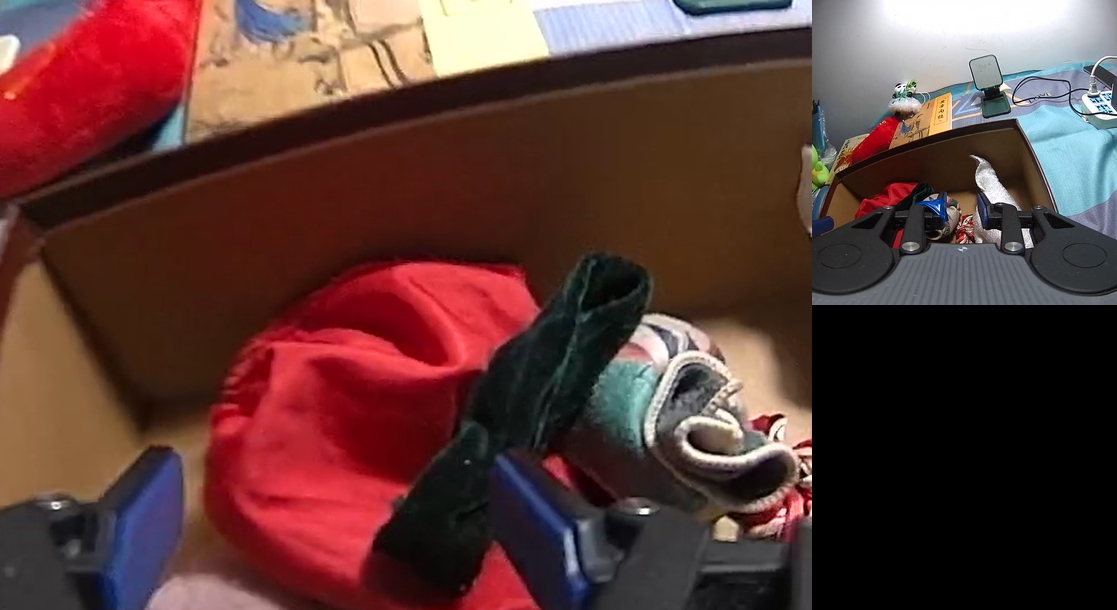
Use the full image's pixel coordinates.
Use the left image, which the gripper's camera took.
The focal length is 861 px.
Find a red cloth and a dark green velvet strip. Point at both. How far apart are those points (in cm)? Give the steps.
Red cloth: at (352, 403), depth ~ 21.8 cm
Dark green velvet strip: at (535, 403), depth ~ 21.7 cm
Gap across the image ~ 4.8 cm
Depth gap = 21.8 - 21.7 = 0.1 cm
Total distance = sqrt(gap across the image**2 + depth gap**2) = sqrt(4.8**2 + 0.1**2) = 4.8 cm
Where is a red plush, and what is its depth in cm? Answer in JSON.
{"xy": [75, 91], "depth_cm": 41.5}
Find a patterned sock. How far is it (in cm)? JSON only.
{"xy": [697, 414], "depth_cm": 20.3}
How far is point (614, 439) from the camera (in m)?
0.209
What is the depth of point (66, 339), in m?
0.262
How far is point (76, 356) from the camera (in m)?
0.267
